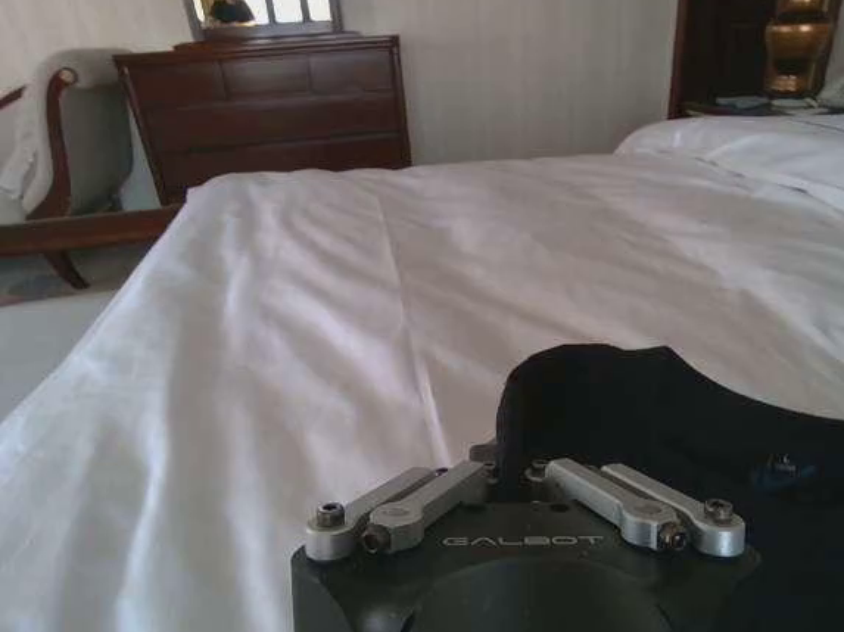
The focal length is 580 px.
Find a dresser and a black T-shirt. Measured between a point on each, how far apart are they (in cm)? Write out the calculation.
Dresser: at (283, 105), depth ~ 250.2 cm
Black T-shirt: at (237, 11), depth ~ 268.3 cm
Gap across the image ~ 58.1 cm
Depth gap = 268.3 - 250.2 = 18.1 cm
Straight-line distance = sqrt(gap across the image**2 + depth gap**2) = sqrt(58.1**2 + 18.1**2) = 60.9 cm
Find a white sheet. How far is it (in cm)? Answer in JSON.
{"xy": [318, 335], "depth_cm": 59.5}
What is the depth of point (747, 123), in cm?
118.0
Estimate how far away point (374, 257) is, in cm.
76.0
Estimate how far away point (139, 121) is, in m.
2.411
